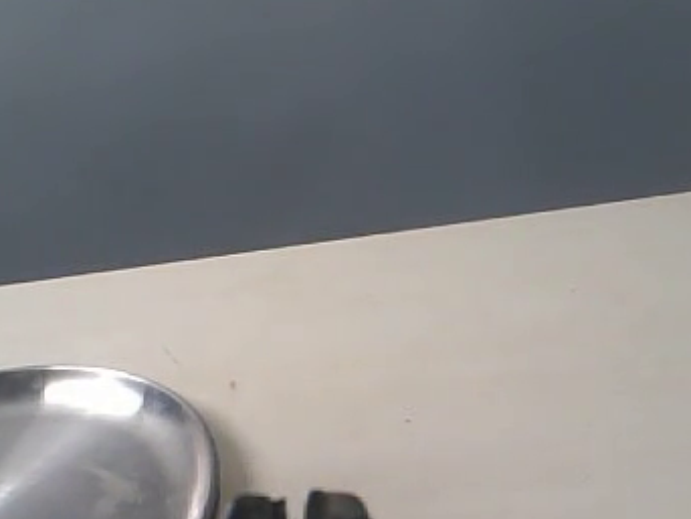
How far does point 55,223 sit from point 471,118 (centimetres)? Number only. Answer: 41.2
What's the distance from my viewpoint to point 55,223 (centimetres)? Number only. Answer: 96.5
Find out if point 621,485 is farther than 60 centimetres from the camera
(yes/no) Answer: no
distance from camera to point 89,417 (centimetres)? Number only. Answer: 49.6
How far back from the lens is point 471,118 (centimetres)? Number only. Answer: 93.4
Would point 51,97 be more than 110 centimetres from the camera in this shot? (yes/no) Answer: no
Does point 150,33 lie beyond 200 centimetres of the camera? (yes/no) Answer: no
How far are point 150,33 and point 89,417 from each other (centimetres)? Number only. Answer: 47.8
